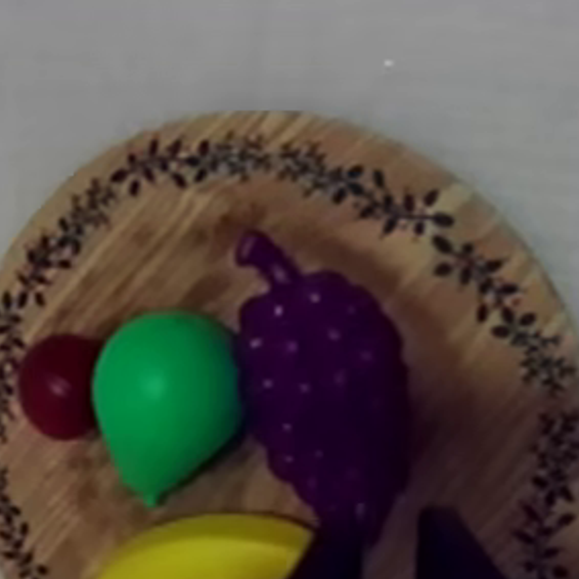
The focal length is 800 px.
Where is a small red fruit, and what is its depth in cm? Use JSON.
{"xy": [60, 361], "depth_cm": 34.0}
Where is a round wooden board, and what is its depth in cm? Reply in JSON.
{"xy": [117, 256], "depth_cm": 36.8}
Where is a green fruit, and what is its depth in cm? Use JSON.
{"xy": [164, 381], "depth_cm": 31.3}
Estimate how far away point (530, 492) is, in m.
0.330
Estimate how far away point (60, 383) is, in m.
0.339
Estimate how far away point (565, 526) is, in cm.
32.6
